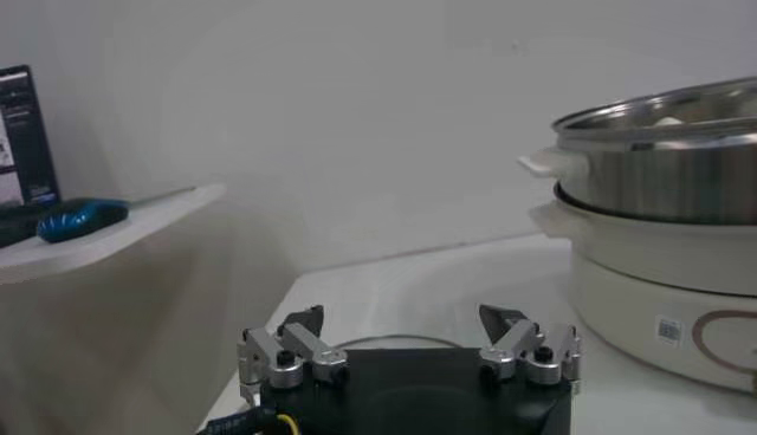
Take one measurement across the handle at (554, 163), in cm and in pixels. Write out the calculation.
True size ≈ 6.5 cm
Edges: (521, 163), (588, 163)
Apparent size = 588 − 521 = 67 px
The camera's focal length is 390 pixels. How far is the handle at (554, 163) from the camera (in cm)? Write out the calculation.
Depth = focal length × true size / apparent size = 390 × 6.5 / 67 = 37.8 cm
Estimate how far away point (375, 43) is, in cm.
63.7
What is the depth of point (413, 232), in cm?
73.2
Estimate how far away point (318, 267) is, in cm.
76.7
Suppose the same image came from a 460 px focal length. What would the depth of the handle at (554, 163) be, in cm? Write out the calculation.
Depth = focal length × true size / apparent size = 460 × 6.5 / 67 = 44.6 cm
